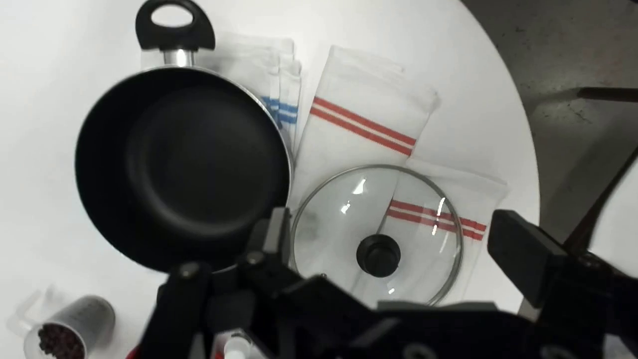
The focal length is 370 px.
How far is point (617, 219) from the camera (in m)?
0.81
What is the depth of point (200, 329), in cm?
8.7
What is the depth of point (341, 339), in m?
0.08
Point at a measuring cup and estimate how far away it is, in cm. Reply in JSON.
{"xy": [94, 316], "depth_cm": 52.1}
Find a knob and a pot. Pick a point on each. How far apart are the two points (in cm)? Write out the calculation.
Knob: at (379, 256), depth: about 47.4 cm
Pot: at (199, 154), depth: about 49.8 cm
Difference in the image plane: about 27.5 cm
Depth difference = 49.8 - 47.4 = 2.4 cm
Straight-line distance = sqrt(difference in the image plane^2 + depth difference^2) = sqrt(27.5^2 + 2.4^2) = 27.6 cm
